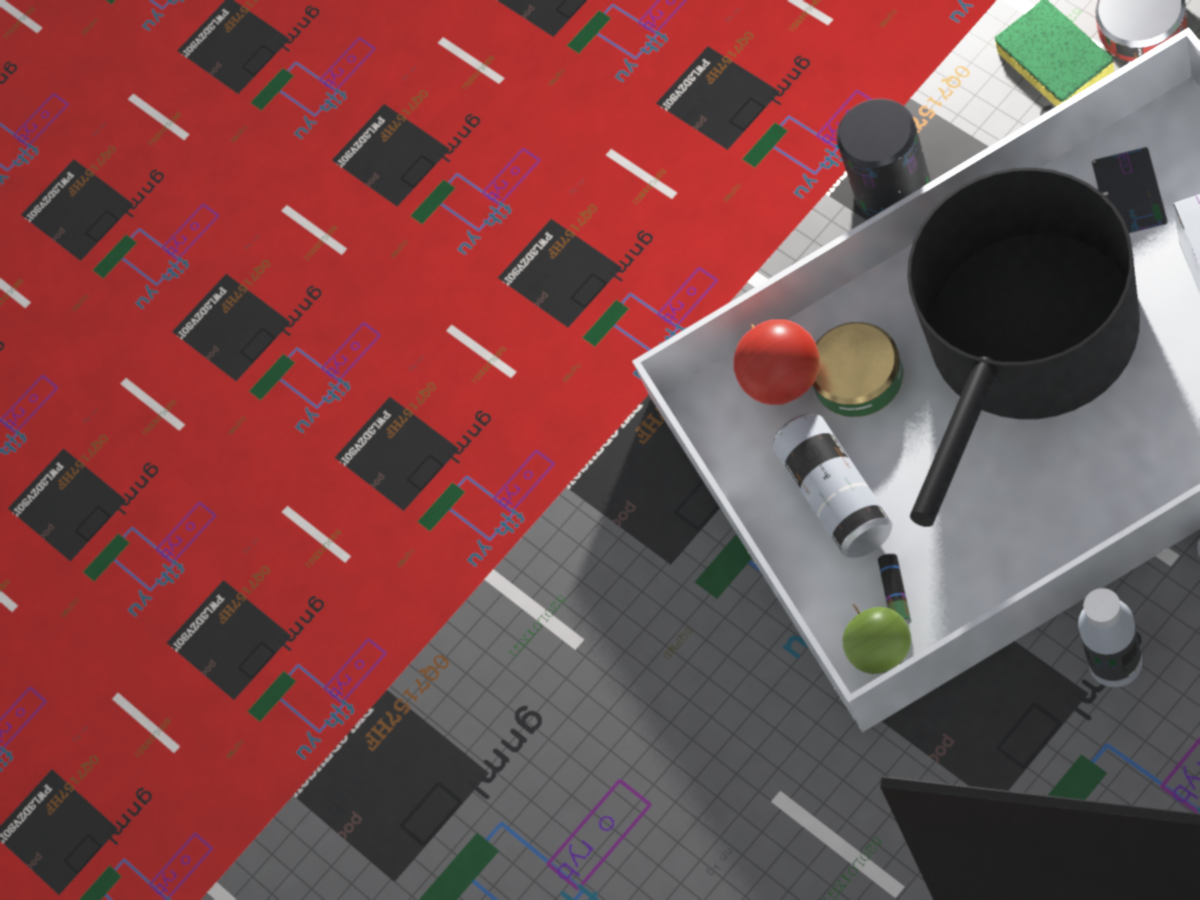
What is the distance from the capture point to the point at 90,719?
3837mm

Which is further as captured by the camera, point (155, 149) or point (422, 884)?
point (155, 149)

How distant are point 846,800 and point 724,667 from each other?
171 millimetres

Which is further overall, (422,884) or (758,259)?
(758,259)

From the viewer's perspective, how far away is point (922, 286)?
2.720 m

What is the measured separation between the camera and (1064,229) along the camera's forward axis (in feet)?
9.055

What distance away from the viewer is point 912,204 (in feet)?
9.039

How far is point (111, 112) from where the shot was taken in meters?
4.253

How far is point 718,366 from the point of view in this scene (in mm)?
2804

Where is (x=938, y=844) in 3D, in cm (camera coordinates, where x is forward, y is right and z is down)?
(220.1, 25.0, 29.1)

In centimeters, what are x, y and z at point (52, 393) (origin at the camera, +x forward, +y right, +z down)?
(406.9, -74.7, -7.7)

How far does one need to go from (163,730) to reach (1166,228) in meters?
1.609

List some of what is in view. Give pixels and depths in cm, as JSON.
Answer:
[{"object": "sponge", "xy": [1053, 53], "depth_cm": 283.8}]

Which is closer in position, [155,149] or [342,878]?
[342,878]

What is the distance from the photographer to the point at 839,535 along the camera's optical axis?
2.651 meters

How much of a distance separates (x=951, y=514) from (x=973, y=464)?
5.2cm

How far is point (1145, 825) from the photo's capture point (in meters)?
2.061

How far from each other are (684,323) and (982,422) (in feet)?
3.932
